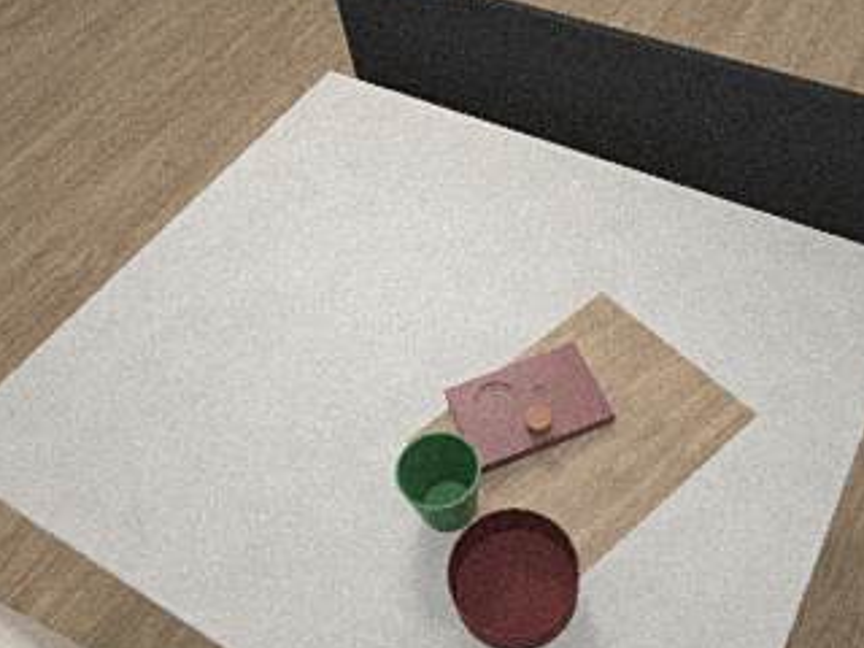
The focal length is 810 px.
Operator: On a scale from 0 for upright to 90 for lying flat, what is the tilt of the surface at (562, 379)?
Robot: Approx. 90°.
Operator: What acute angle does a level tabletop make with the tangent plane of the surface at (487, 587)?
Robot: Approx. 0°.
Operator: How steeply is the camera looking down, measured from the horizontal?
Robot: Approx. 52°.
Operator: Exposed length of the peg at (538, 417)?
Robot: Approx. 2 cm.
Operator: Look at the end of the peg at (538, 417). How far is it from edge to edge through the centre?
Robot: Approx. 3 cm.
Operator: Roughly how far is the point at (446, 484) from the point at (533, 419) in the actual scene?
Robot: Approx. 12 cm.
